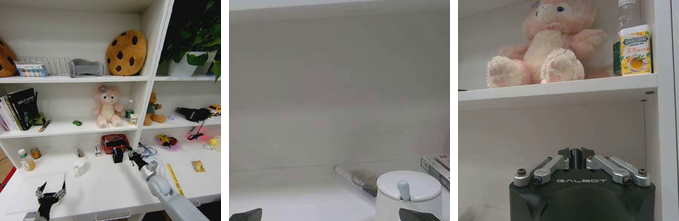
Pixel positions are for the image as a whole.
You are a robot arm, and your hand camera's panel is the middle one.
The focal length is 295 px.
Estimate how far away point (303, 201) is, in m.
0.56
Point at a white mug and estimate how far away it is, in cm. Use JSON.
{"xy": [408, 202], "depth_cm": 36.4}
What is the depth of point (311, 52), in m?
0.63
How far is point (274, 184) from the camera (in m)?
0.63
